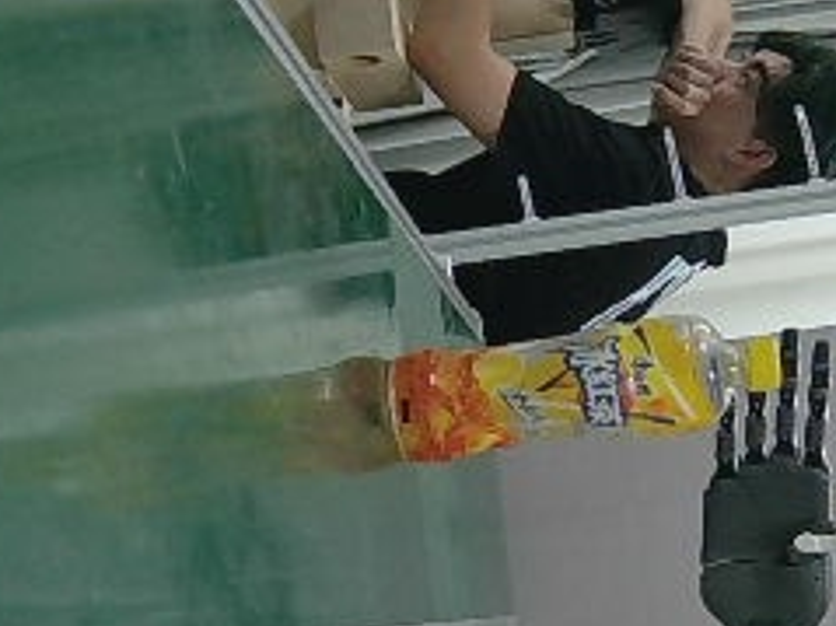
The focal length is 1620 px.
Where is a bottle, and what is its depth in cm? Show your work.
Position in the image: (459, 396)
Endpoints: (579, 336), (590, 433)
Size in pixels = sqrt((590 - 579)^2 + (433 - 336)^2) = 98 px
Physical size ≈ 6.1 cm
Depth = focal length * physical size / size in pixels = 1620 * 6.1 / 98 = 100.8 cm
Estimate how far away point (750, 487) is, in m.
1.364
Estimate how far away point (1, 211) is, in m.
0.354
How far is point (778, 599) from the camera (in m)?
1.338
